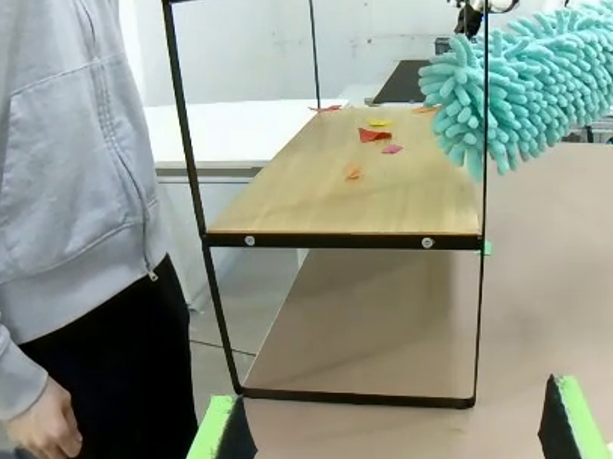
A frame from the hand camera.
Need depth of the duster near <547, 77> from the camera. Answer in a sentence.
The camera is 0.35 metres from the duster near <547, 77>.
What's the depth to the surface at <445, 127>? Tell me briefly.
Approximately 0.36 metres.
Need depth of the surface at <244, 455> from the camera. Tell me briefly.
0.13 metres.
